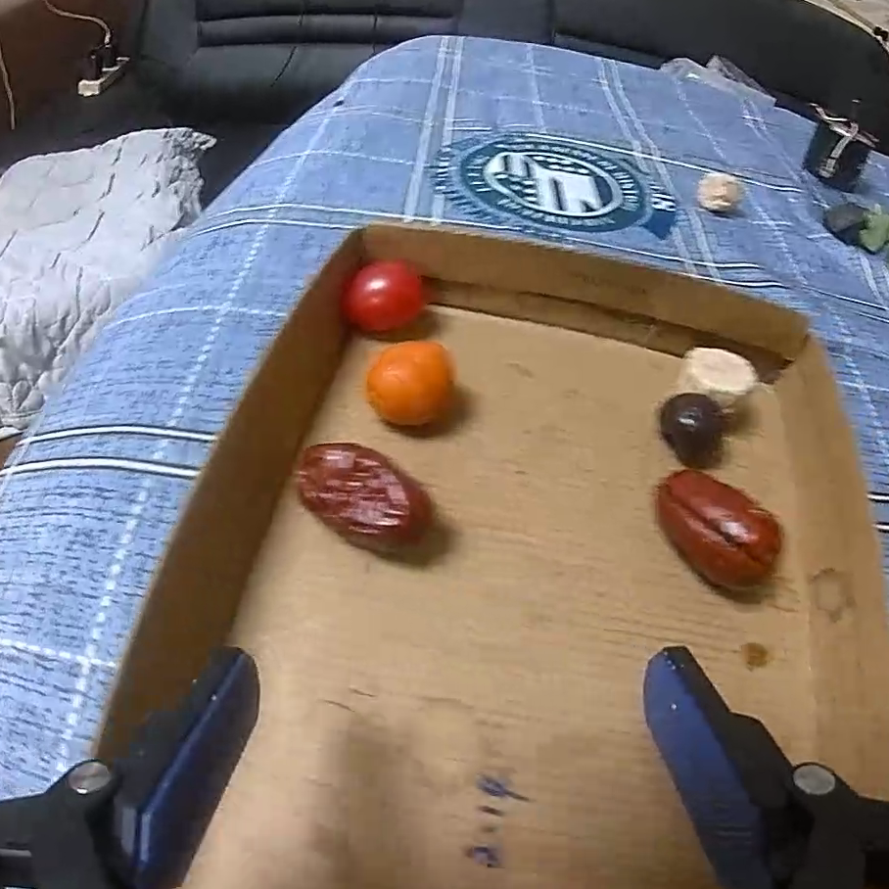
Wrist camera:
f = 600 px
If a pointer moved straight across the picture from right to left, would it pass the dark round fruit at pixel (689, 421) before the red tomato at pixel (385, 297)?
Yes.
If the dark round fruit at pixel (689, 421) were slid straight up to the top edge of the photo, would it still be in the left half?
No.
